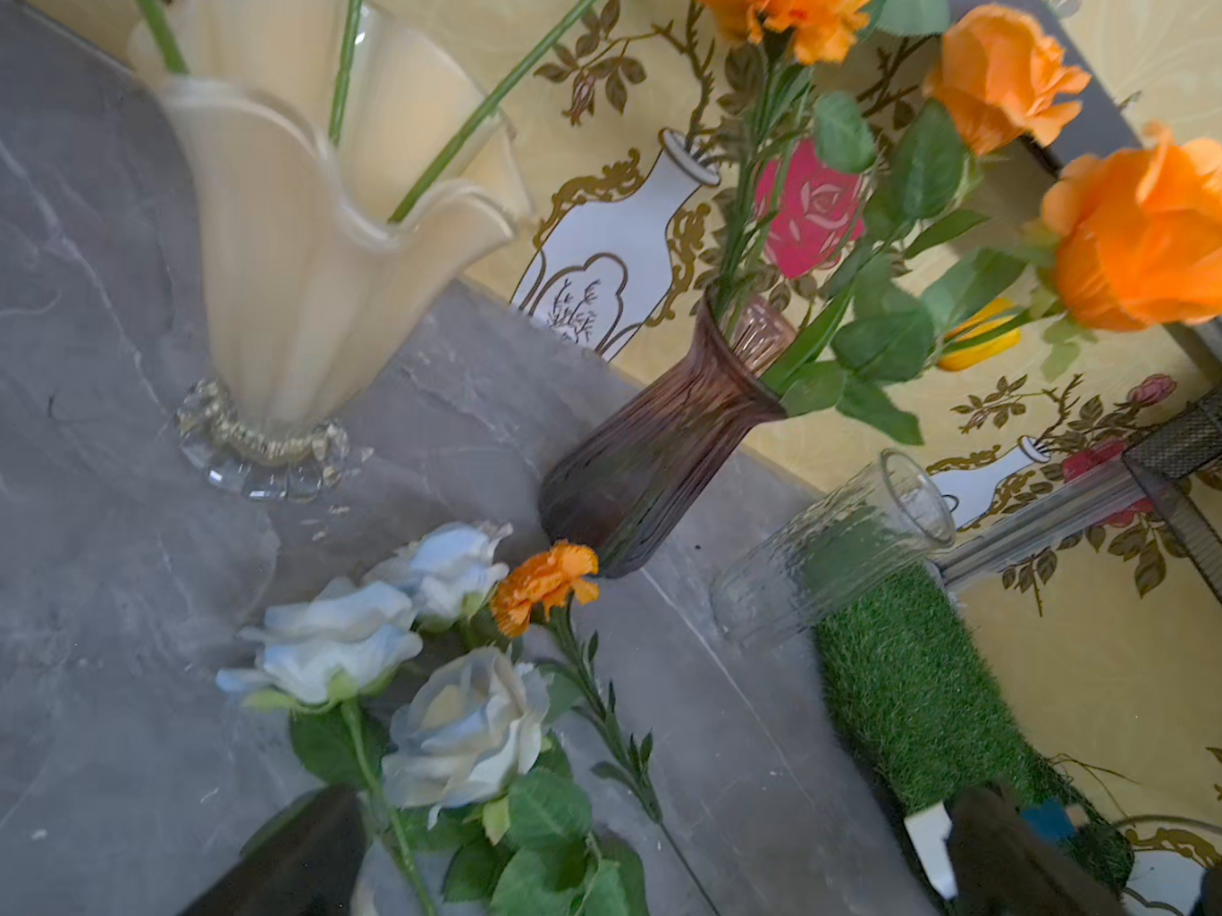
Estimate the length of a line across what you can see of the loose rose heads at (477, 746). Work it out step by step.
Actual span ~ 5.7 cm
Edges: (419, 694), (511, 777)
Span in pixels = sqrt((511 - 419)**2 + (777 - 694)**2) = 124 px
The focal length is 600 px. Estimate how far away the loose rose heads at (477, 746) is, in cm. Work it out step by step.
Depth = focal length * actual span / span in pixels = 600 * 5.7 / 124 = 27.6 cm
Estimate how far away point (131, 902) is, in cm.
24.2
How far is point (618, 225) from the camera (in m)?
0.568
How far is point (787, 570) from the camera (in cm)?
48.3
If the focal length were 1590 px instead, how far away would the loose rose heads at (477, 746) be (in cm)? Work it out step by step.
Depth = focal length * actual span / span in pixels = 1590 * 5.7 / 124 = 73.1 cm
